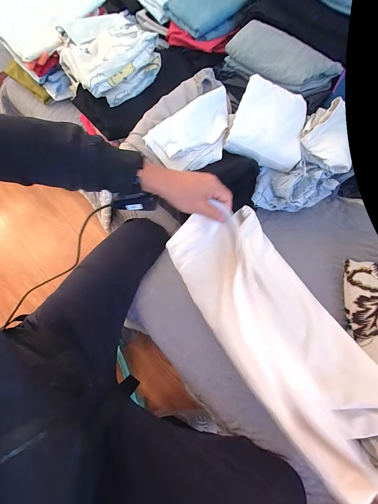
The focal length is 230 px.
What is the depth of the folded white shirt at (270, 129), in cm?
51.4
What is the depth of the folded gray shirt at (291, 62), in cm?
53.6
